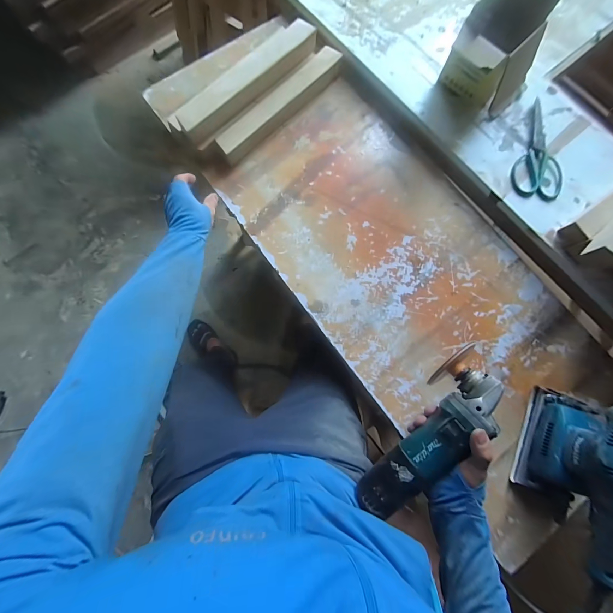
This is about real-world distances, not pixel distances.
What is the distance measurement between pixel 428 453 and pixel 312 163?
0.60 m

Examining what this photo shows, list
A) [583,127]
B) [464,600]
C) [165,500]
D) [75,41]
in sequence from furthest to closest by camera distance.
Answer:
[75,41], [583,127], [165,500], [464,600]

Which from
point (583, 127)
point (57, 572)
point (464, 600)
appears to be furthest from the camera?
point (583, 127)

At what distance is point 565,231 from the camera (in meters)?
0.56

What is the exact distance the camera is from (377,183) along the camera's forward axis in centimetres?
63.2

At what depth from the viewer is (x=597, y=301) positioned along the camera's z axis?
0.57 meters

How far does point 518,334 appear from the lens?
0.57 meters

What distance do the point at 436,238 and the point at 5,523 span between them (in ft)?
2.28

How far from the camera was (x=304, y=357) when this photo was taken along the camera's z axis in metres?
0.83

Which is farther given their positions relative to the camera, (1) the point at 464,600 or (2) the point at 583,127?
(2) the point at 583,127

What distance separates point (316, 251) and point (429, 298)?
0.25 meters

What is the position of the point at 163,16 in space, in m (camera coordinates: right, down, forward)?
(-0.742, -1.506, 1.467)

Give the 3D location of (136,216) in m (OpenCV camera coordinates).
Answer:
(-0.840, -0.443, 1.400)

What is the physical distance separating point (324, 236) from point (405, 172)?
0.24 meters

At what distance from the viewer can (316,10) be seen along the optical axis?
0.66 m

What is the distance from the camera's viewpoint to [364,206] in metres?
0.62

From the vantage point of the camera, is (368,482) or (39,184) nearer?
(368,482)

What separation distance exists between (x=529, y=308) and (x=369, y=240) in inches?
14.12

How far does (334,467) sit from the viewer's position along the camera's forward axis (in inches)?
18.27

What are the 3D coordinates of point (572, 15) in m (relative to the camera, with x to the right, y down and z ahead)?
(0.641, -0.701, 0.682)

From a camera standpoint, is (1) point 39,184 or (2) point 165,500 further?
(1) point 39,184

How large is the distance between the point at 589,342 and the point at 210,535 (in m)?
0.76

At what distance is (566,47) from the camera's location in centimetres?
66.9
